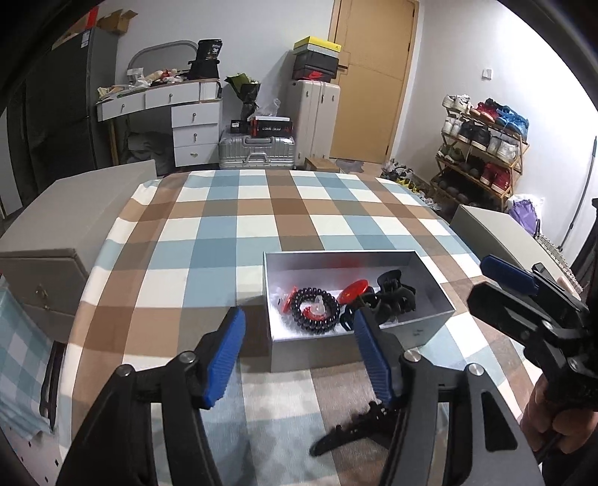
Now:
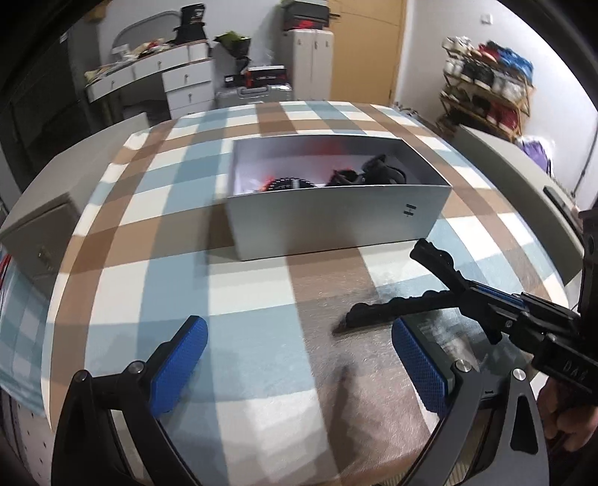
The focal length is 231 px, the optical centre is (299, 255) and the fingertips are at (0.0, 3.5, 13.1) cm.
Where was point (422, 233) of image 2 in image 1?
[423, 341]
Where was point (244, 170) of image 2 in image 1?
[272, 278]
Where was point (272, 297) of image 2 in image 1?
[300, 407]
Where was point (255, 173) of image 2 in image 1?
[281, 282]
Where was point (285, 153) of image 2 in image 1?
[310, 266]
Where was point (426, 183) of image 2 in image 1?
[433, 305]
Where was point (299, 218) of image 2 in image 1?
[330, 348]
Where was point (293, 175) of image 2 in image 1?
[315, 285]
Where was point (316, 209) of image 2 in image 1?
[342, 345]
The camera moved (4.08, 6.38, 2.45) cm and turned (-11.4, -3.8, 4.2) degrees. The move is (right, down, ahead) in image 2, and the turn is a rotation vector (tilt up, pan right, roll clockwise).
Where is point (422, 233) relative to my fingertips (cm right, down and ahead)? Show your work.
In image 1: (423, 341)
Lens distortion: too large to triangulate
Depth ≈ 20.1 cm
Right of the camera ≈ 11.9 cm
Down from the camera ≈ -2.1 cm
From the fingertips = (right, down, depth) − fingertips = (11.9, -2.1, 20.1) − (0.0, 3.5, 13.1) = (11.9, -5.6, 7.0) cm
If I closed now, would that point be between the fingertips? no
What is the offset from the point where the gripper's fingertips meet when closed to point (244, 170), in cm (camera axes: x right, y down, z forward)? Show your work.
In image 1: (272, 278)
Lens distortion: too large to triangulate
Depth ≈ 21.8 cm
Right of the camera ≈ -5.5 cm
Down from the camera ≈ -8.6 cm
From the fingertips = (right, down, depth) − fingertips = (-5.5, -8.6, 21.8) − (0.0, 3.5, 13.1) = (-5.5, -12.1, 8.7) cm
If I closed now, would that point be between the fingertips? no
